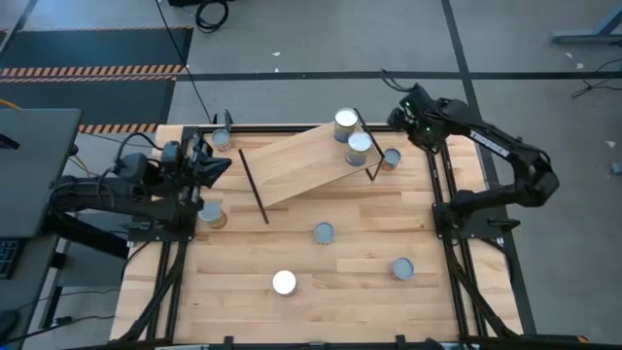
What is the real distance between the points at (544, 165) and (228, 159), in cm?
69.8
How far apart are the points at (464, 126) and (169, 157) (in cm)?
65.7
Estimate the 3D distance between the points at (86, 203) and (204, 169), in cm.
40.1
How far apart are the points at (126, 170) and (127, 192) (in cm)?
10.8
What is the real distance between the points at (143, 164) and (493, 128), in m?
0.769
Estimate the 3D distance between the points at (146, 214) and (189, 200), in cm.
35.3
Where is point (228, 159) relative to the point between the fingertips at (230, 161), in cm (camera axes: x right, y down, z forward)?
-0.4, -0.4, -0.2
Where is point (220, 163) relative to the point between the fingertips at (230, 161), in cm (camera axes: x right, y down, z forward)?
-2.2, 0.4, -0.5
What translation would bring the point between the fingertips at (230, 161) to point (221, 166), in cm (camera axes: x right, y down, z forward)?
-2.0, 1.1, -0.5
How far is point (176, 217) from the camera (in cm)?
92.1
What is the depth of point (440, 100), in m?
0.786
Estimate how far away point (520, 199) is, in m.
0.695
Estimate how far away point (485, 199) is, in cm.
81.9
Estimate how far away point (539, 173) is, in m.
0.683
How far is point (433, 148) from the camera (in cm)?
91.0
